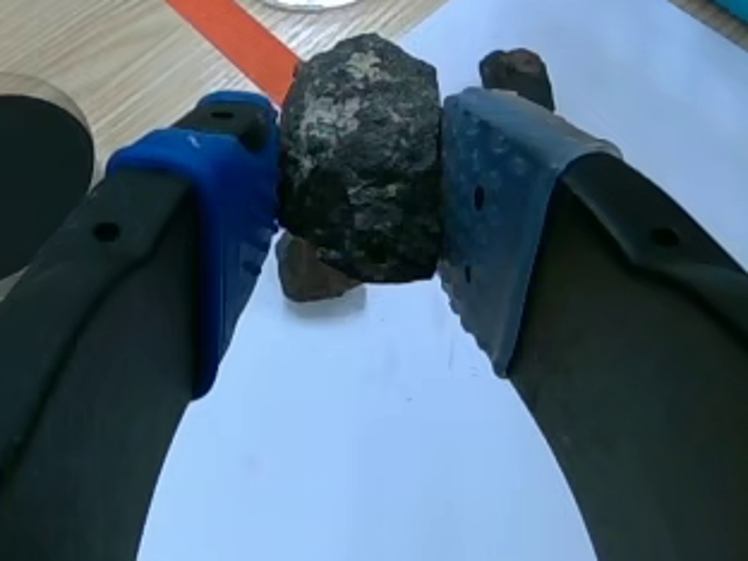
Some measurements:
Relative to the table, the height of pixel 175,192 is 19.2 cm.
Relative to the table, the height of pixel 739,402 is 20.2 cm.
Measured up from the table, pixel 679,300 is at 20.1 cm.
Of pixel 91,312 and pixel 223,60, pixel 91,312 is higher.
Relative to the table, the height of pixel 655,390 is 19.2 cm.
